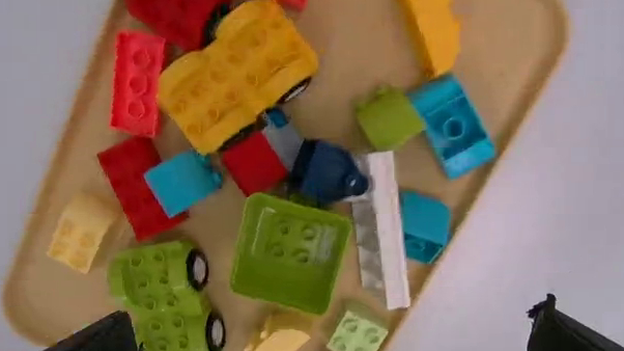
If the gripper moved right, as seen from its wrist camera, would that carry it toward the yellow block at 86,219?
no

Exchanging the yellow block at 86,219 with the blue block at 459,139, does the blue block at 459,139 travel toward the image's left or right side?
left

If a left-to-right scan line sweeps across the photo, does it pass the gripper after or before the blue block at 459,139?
before

